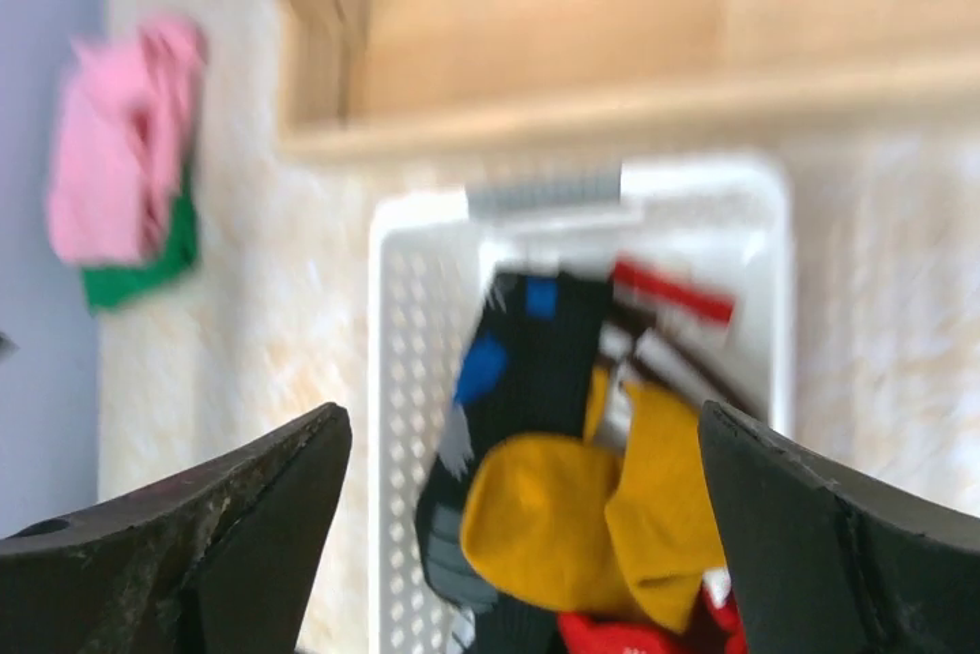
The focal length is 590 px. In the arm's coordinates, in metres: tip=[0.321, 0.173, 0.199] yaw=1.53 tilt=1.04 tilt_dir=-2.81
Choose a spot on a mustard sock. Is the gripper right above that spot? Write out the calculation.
Mustard sock: at (532, 537)
Where the gripper would land: (674, 395)
Gap right in the picture ≈ -0.065 m
Gap up in the picture ≈ -0.068 m
Picture right, in the arm's axes = (cos(yaw), sin(yaw)) = (cos(1.53), sin(1.53)) = (0.041, 0.999)
Picture up, in the arm's axes = (-sin(yaw), cos(yaw)) = (-0.999, 0.041)
Move = gap right * picture right + gap up * picture up = -0.065 * (0.041, 0.999) + (-0.068) * (-0.999, 0.041) = (0.065, -0.068) m
Goal = tip + move = (0.321, 0.173) + (0.065, -0.068) = (0.386, 0.105) m
Length of the move = sqrt(0.065^2 + (-0.068)^2) = 0.094 m
Lined up (within 0.02 m)? 0.094 >= 0.02, so no
